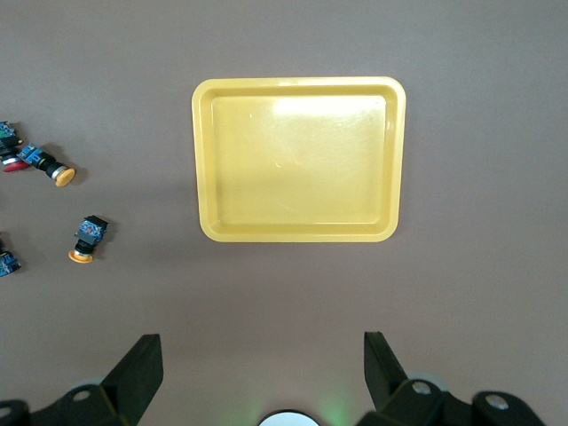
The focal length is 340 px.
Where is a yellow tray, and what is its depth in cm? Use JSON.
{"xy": [202, 159], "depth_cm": 56.0}
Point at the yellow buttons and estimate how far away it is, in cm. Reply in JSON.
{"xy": [50, 166], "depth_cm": 56.9}
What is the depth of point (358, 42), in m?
0.53
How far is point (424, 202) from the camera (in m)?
0.59
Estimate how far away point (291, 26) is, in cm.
52.7
